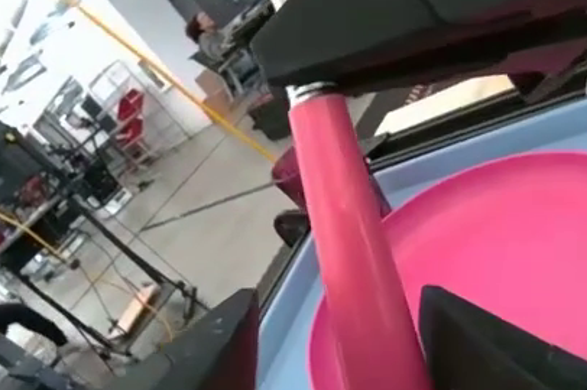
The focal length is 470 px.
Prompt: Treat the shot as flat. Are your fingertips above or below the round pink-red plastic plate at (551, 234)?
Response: below

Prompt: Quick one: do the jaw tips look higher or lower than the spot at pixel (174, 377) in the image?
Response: higher

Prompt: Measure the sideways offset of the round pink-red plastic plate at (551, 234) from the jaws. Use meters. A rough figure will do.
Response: right by 0.16

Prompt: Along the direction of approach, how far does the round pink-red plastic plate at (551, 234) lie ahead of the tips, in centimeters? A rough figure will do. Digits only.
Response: 20

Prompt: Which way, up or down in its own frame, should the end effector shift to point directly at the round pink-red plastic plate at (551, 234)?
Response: down

